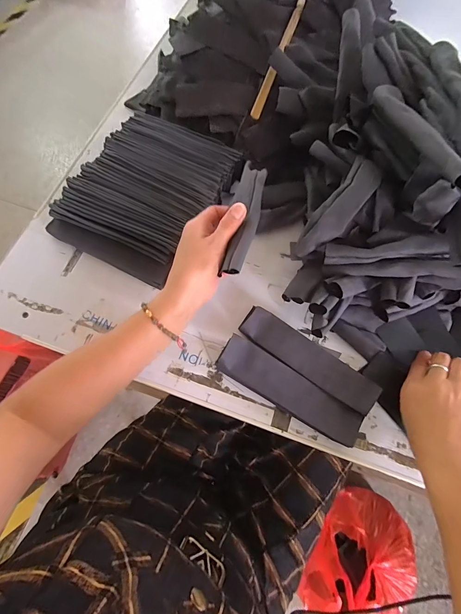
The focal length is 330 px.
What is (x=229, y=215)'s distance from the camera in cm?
37.5

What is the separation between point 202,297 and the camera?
1.223 feet

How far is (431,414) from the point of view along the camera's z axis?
35.7 cm

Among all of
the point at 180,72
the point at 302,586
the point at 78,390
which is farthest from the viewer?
the point at 302,586

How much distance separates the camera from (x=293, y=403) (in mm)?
408

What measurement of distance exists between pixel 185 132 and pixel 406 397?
0.493 metres

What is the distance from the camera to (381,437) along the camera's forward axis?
16.18 inches

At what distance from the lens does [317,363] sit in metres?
0.417

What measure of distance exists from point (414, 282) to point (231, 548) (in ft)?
1.361

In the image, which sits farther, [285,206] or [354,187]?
[285,206]

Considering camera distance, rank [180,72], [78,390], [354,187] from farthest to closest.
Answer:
[180,72], [354,187], [78,390]

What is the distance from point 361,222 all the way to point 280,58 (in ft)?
0.935

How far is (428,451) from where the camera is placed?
13.70 inches

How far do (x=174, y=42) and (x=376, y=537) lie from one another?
3.896ft

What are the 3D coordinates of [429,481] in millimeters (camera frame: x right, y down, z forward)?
(205, 181, 338)

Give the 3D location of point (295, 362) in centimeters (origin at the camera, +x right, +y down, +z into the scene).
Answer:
(8.3, 7.0, 41.8)

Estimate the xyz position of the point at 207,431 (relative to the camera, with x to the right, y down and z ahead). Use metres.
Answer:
(-0.036, 0.193, 0.509)

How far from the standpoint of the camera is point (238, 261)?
36.2 cm

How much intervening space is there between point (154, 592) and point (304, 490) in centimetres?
30.0

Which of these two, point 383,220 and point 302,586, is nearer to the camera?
point 383,220

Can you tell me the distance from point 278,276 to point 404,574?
34.09 inches

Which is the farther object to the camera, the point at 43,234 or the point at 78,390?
the point at 43,234

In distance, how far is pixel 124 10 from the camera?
6.691 ft
